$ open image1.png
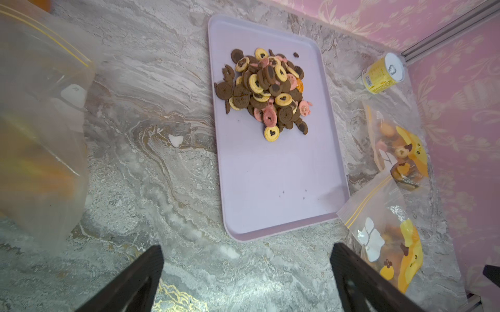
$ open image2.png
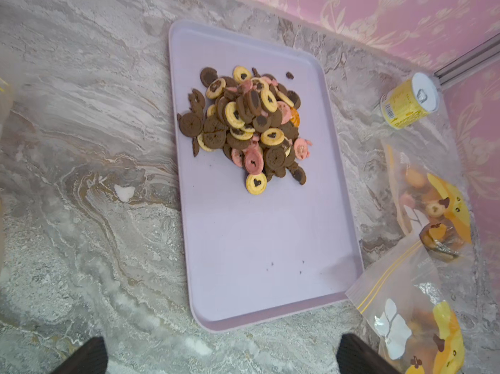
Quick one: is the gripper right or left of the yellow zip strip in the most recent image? left
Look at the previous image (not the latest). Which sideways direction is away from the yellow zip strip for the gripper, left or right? left
